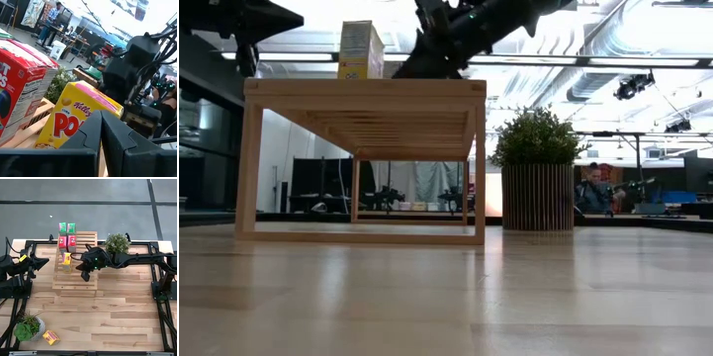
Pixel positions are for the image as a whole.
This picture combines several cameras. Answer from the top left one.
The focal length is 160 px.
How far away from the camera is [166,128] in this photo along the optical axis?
2110 millimetres

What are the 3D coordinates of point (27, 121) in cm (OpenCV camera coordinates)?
(-10.0, 5.4, 25.9)

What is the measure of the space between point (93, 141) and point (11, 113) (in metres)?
0.144

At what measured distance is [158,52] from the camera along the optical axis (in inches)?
12.39

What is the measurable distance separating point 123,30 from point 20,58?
531.9cm

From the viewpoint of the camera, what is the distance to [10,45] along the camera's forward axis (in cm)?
18.8

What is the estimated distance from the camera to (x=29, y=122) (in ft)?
0.892

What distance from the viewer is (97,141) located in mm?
64

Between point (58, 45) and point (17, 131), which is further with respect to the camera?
point (58, 45)

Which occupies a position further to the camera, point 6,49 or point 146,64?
point 146,64

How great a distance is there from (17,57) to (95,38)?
213.20 inches

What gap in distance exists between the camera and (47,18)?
5353mm

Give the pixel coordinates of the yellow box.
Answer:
(71, 122)

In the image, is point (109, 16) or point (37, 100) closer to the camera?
point (37, 100)

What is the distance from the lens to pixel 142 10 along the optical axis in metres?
4.645

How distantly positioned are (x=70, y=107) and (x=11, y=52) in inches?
3.44

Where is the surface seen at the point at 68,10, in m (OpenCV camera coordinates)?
(-0.653, -2.565, 5.209)

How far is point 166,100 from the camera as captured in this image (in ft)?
6.899
